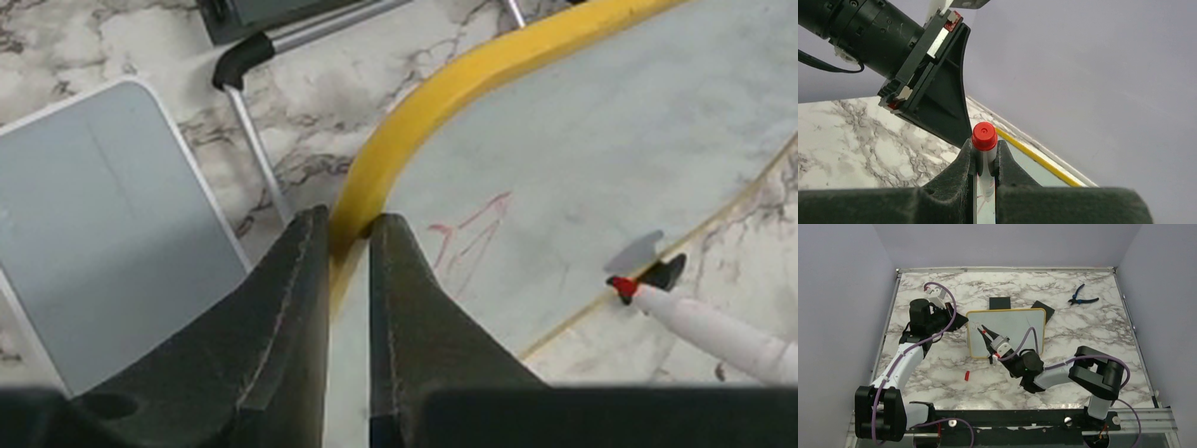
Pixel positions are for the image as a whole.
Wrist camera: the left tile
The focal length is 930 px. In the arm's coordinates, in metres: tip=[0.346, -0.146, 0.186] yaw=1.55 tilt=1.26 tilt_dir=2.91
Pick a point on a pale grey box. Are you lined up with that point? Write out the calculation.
Pale grey box: pixel (90, 218)
Spot straight below the gripper: (351, 235)
Error right in the picture ≈ -0.003 m
Error up in the picture ≈ 0.030 m
Picture right, in the arm's axes = (cos(yaw), sin(yaw)) = (cos(1.55), sin(1.55)) = (0.021, 1.000)
Picture up, in the arm's axes = (-sin(yaw), cos(yaw)) = (-1.000, 0.021)
Move = error right · picture right + error up · picture up = -0.003 · (0.021, 1.000) + 0.030 · (-1.000, 0.021) = (-0.030, -0.002) m
New position = tip + move = (0.346, -0.146) + (-0.030, -0.002) = (0.316, -0.148) m
Length of the move = √((-0.030)² + (-0.002)²) = 0.030 m
Lined up (within 0.02 m)? 0.030 ≥ 0.02, so no
